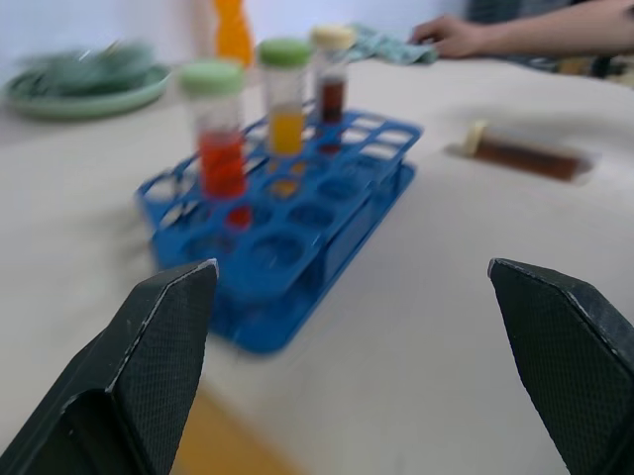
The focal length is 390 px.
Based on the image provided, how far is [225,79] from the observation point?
0.651ft

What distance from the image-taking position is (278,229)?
0.723ft

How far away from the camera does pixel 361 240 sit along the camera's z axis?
10.85 inches

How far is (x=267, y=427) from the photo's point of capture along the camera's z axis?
0.17 meters

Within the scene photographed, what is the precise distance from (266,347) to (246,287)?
0.128 ft

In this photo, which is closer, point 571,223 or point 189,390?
point 189,390

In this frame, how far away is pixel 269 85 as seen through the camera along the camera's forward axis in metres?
0.26

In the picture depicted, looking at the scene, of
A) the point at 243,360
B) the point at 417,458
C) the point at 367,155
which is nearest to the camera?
the point at 417,458

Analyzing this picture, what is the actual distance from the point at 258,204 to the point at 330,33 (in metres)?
0.15

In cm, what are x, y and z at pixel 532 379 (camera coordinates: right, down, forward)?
(4.6, 3.0, 8.2)

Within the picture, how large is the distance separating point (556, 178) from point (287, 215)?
279 mm

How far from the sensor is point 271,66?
25.0 cm

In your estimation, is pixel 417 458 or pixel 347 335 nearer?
pixel 417 458

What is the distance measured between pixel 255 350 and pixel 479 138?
31.1 cm

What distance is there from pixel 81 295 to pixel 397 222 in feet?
0.73

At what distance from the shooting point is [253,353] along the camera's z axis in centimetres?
20.3

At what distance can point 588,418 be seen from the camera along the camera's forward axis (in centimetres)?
6.5

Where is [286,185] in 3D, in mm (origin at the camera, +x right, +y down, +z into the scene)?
(-20, -37, 262)

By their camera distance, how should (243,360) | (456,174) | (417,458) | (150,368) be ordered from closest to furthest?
(150,368) < (417,458) < (243,360) < (456,174)

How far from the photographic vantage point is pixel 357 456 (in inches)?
6.42

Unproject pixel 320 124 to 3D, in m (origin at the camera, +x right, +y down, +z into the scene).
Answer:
(0.004, -0.101, 0.340)

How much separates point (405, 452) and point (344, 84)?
273mm

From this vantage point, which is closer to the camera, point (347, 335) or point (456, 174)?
point (347, 335)
